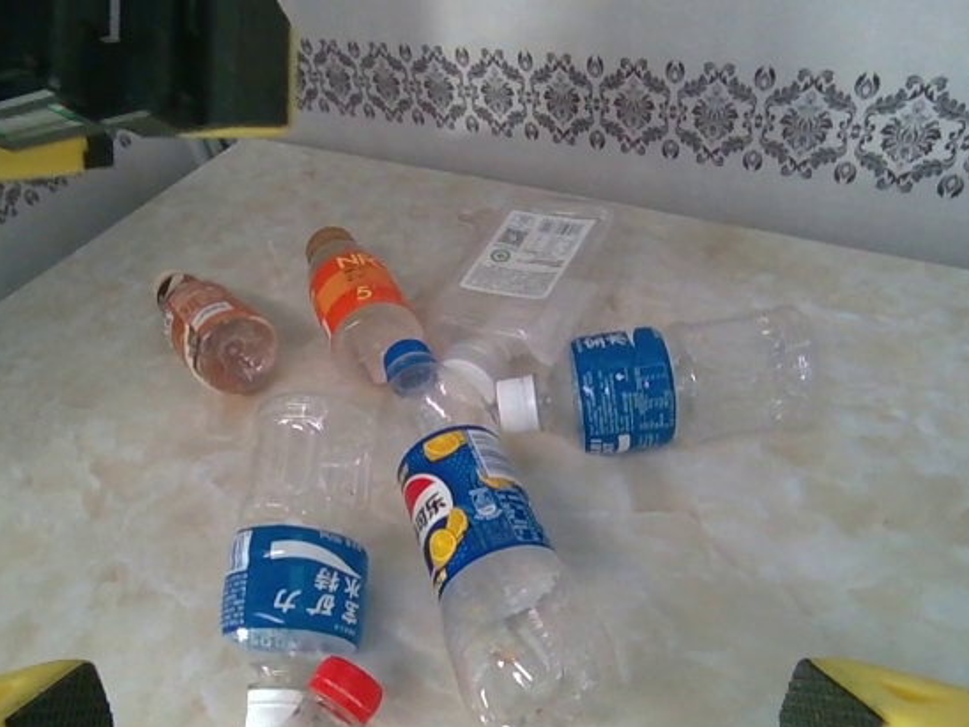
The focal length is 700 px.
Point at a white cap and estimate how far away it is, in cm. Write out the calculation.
Pixel: (517, 393)
Opposite edges: (514, 378), (520, 429)
Size in the image = sqrt((520 - 514)**2 + (429 - 378)**2) = 51 px
Actual size ~ 2.7 cm
Distance from the camera = focal length * actual size / size in the image = 700 * 2.7 / 51 = 37.1 cm
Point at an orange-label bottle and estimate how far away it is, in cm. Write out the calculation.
Pixel: (350, 282)
Opposite edges: (314, 304), (389, 273)
Size in the image = sqrt((389 - 314)**2 + (304 - 273)**2) = 81 px
Actual size ~ 5.3 cm
Distance from the camera = focal length * actual size / size in the image = 700 * 5.3 / 81 = 45.8 cm
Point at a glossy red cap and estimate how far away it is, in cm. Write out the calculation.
Pixel: (340, 680)
Opposite edges: (319, 668), (378, 707)
Size in the image = sqrt((378 - 319)**2 + (707 - 668)**2) = 71 px
Actual size ~ 2.9 cm
Distance from the camera = focal length * actual size / size in the image = 700 * 2.9 / 71 = 28.6 cm
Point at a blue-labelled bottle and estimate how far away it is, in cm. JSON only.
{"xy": [527, 644], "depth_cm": 26.5}
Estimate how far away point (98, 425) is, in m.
0.490
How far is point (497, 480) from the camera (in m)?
0.320
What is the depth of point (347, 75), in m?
0.648
